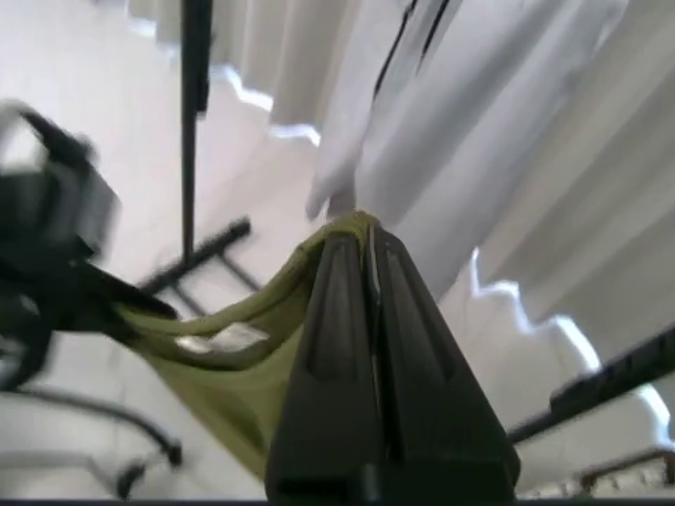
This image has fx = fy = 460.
1. depth of the spot at pixel (636, 316)
[mm] Answer in JSON.
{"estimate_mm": 1129}
2. depth of the spot at pixel (408, 137)
[mm] Answer in JSON.
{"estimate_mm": 389}
3. depth of the spot at pixel (634, 173)
[mm] Answer in JSON.
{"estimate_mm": 960}
4. depth of the spot at pixel (421, 138)
[mm] Answer in JSON.
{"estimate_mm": 372}
5. depth of the spot at pixel (641, 236)
[mm] Answer in JSON.
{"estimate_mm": 1020}
